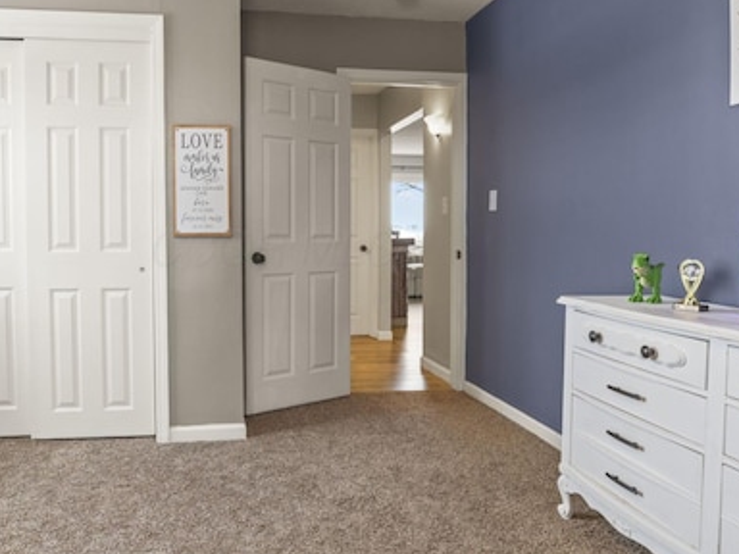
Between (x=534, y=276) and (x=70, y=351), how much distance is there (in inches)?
96.6

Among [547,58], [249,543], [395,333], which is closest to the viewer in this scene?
[249,543]

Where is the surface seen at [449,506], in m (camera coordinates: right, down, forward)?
(0.28, 0.87, 2.22)

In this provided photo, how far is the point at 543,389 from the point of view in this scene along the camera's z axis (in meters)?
3.03

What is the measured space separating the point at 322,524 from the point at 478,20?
3.08m

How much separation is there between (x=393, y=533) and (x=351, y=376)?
6.67 feet

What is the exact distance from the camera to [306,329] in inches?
133

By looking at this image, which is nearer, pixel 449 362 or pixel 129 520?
pixel 129 520

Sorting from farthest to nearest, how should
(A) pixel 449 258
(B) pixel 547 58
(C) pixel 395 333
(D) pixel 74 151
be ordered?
1. (C) pixel 395 333
2. (A) pixel 449 258
3. (B) pixel 547 58
4. (D) pixel 74 151

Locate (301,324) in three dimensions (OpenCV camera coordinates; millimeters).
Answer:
(-437, 284, 3335)

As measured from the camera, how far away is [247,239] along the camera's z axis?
10.0 feet

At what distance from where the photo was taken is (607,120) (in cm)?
256

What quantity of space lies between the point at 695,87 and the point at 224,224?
199 centimetres

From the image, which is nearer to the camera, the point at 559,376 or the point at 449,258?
the point at 559,376

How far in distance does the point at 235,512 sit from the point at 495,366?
193cm

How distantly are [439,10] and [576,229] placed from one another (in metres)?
1.70

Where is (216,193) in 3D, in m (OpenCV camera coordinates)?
(-0.78, -0.42, 2.64)

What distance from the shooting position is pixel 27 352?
252 centimetres

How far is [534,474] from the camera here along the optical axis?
257 centimetres

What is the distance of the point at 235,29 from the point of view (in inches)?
102

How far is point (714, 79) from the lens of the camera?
2.06 m

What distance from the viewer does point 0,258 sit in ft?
8.11

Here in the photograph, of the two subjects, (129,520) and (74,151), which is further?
(74,151)
